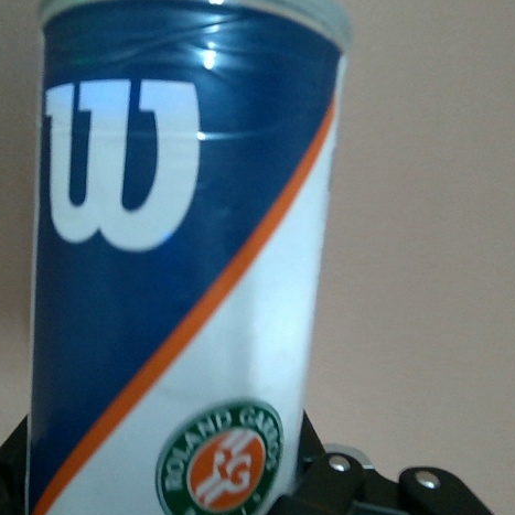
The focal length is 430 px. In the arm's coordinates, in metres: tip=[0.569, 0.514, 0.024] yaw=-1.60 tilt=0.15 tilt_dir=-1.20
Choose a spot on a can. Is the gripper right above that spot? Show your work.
Can: pixel (183, 266)
Going straight down, the gripper lands at: (165, 391)
Error right in the picture ~ -0.003 m
Error up in the picture ~ 0.063 m
Picture right, in the arm's axes = (cos(yaw), sin(yaw)) = (cos(-1.60), sin(-1.60)) = (-0.029, -1.000)
Picture up, in the arm's axes = (-sin(yaw), cos(yaw)) = (1.000, -0.029)
Move = error right * picture right + error up * picture up = -0.003 * (-0.029, -1.000) + 0.063 * (1.000, -0.029) = (0.063, 0.001) m
Target = tip + move = (0.569, 0.514) + (0.063, 0.001) = (0.632, 0.515) m
Distance to move = sqrt(0.063**2 + 0.001**2) = 0.063 m
Lined up (within 0.02 m)? 0.063 >= 0.02, so no
